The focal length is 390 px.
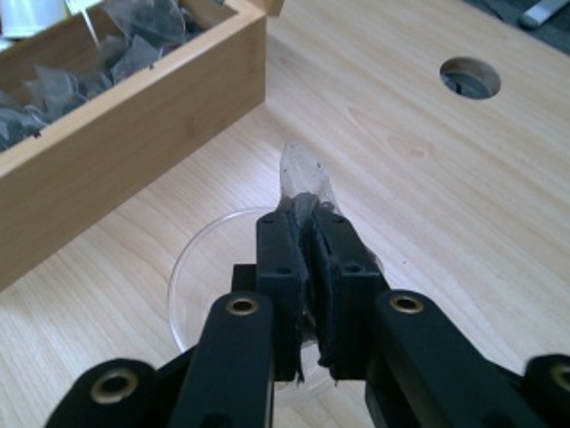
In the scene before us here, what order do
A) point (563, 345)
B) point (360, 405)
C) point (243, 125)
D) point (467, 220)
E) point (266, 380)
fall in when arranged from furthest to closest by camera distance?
point (243, 125), point (467, 220), point (563, 345), point (360, 405), point (266, 380)

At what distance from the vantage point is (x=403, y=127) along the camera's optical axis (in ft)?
0.98

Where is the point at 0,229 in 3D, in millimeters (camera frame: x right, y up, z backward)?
(-147, -8, -192)

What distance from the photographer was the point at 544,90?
0.33m

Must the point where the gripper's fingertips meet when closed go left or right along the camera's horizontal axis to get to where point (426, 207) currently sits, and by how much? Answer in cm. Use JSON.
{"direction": "right", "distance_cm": 9.2}

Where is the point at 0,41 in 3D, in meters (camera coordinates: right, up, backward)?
(-0.181, 0.110, -0.237)

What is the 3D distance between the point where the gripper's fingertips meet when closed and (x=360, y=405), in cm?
13.7

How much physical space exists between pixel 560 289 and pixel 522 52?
217 mm

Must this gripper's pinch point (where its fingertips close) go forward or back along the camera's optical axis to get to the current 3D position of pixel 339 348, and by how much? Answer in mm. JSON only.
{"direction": "back", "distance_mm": 34}

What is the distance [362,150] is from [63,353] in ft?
0.76

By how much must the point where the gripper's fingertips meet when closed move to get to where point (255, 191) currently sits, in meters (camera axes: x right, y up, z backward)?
(-0.024, 0.022, -0.151)

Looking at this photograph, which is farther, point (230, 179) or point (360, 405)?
point (230, 179)

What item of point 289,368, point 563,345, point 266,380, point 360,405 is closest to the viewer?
point 266,380

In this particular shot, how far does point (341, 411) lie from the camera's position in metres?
0.20

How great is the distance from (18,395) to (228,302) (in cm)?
19.7

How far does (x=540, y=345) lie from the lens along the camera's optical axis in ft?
0.74

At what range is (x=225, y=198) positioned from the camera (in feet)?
0.85

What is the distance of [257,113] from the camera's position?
29.8 cm

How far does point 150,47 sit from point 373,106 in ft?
0.56

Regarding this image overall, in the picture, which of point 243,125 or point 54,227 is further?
point 243,125

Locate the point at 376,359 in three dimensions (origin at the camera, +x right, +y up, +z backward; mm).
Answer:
(17, -28, -74)

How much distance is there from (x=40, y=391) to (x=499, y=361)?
0.25 metres

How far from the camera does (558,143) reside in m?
0.30

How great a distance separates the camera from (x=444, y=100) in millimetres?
314

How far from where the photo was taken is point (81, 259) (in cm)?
23.3

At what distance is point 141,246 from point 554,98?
338mm
